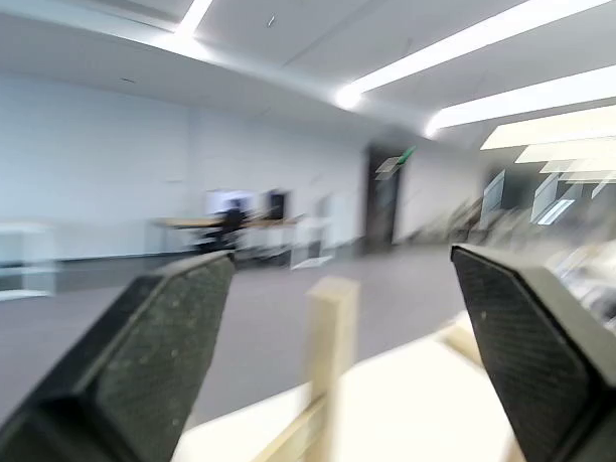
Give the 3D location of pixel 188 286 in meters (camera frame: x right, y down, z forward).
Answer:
(-0.028, 0.013, 0.072)

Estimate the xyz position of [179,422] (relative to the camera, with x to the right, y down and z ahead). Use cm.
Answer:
(-2.8, 4.2, 6.6)

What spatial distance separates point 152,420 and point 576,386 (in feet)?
0.248

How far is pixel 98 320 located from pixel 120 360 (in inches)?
0.41

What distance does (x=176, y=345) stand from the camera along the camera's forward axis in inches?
2.61

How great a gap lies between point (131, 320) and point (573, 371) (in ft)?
0.256

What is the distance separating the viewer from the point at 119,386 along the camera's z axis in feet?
0.169

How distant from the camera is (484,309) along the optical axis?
2.99 inches

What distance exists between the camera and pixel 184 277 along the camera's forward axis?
0.071 metres

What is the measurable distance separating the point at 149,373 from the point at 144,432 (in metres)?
0.010

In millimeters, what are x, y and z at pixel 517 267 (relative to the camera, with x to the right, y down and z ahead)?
(49, 8, 69)

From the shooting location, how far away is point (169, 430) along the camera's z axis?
0.205 feet

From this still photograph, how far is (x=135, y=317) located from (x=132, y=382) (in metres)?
0.011

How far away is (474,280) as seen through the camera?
0.082m

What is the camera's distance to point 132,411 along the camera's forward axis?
0.176ft

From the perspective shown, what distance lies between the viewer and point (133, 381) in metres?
0.055

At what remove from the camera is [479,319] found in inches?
3.08

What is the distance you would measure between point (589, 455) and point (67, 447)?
83 mm
